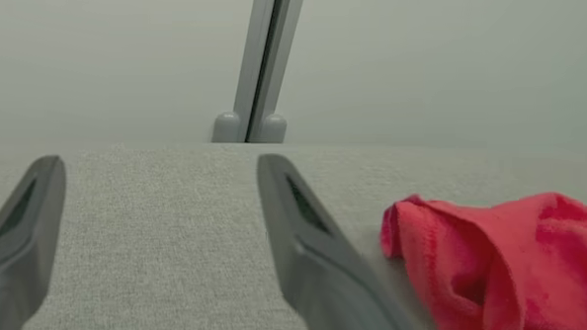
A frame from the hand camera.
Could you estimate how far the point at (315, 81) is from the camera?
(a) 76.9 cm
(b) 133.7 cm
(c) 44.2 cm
(a) 76.9 cm
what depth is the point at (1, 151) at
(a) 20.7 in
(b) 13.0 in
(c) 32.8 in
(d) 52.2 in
(b) 13.0 in
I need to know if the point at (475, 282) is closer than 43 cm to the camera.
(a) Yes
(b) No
(a) Yes
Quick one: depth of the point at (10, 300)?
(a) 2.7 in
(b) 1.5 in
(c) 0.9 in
(a) 2.7 in
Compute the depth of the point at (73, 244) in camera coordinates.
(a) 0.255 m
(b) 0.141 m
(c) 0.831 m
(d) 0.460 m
(a) 0.255 m
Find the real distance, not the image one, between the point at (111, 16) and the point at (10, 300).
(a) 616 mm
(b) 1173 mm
(a) 616 mm
